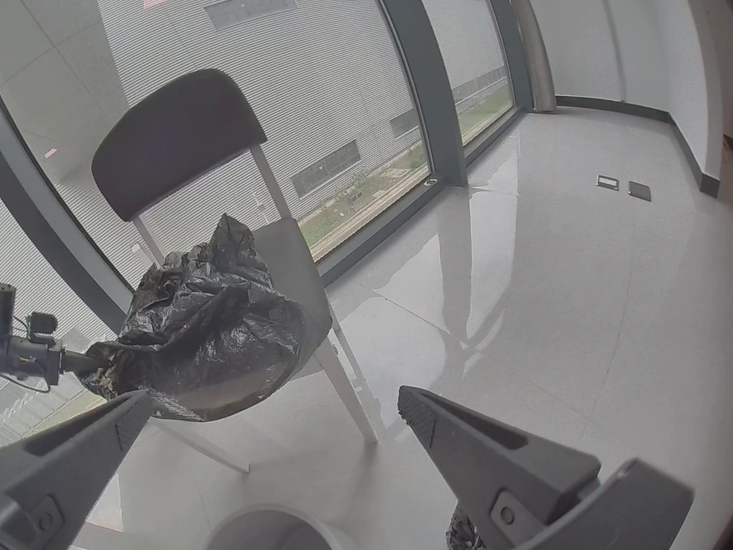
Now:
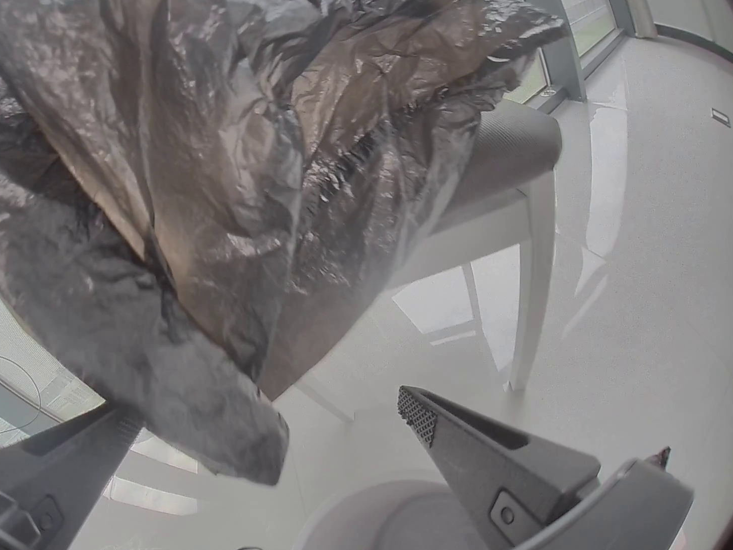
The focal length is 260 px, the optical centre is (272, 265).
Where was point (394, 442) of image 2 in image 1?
[280, 487]
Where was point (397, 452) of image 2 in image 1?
[282, 494]
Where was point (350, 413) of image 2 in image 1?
[245, 466]
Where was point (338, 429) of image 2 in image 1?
[237, 480]
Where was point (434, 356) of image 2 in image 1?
[308, 418]
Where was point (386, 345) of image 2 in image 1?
[273, 410]
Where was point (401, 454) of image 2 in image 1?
[285, 496]
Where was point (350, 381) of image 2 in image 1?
[245, 441]
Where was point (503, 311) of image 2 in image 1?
[362, 382]
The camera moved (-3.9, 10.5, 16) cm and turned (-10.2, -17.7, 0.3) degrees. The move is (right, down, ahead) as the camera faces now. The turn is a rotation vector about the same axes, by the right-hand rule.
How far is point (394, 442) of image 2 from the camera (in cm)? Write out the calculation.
In image 1: (280, 487)
Lens distortion: too large to triangulate
Depth ~ 39.2 cm
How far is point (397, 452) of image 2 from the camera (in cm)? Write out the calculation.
In image 1: (282, 494)
Lens distortion: too large to triangulate
Depth ~ 37.6 cm
